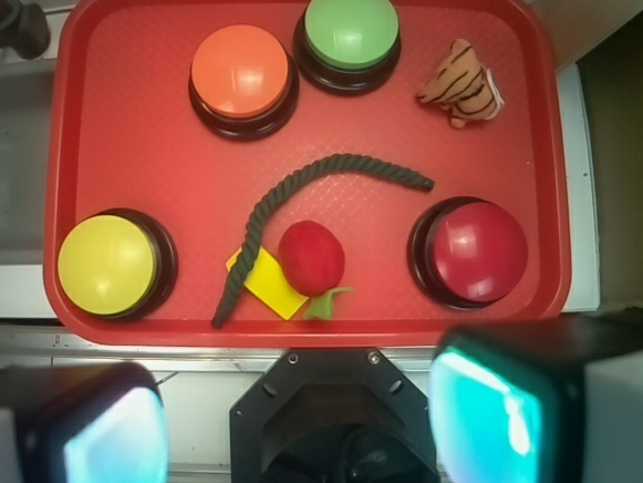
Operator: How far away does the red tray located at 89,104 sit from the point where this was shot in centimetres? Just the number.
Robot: 28.6
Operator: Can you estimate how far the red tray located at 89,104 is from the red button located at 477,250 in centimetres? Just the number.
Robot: 32.4
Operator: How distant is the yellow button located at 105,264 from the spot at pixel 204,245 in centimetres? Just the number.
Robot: 7.1
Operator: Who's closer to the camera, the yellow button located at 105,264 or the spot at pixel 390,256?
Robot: yellow button located at 105,264
